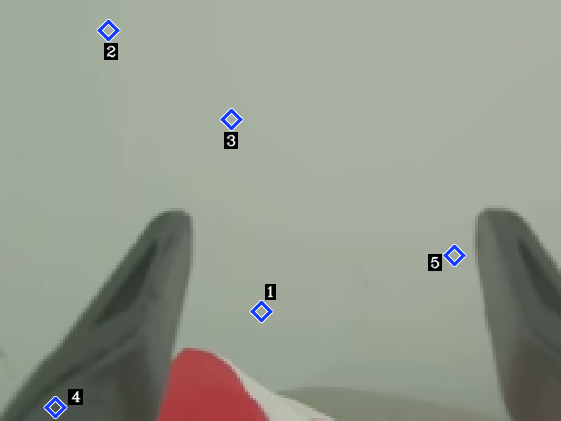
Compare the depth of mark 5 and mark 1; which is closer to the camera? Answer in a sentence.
It's mark 5.
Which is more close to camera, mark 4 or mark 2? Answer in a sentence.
Pretty sure it's mark 4.
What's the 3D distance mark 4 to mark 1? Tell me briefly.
Around 637 millimetres, point to point.
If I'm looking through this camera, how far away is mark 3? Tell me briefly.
Estimated at 673 millimetres.
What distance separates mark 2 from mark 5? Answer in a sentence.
It comes to 407 millimetres.
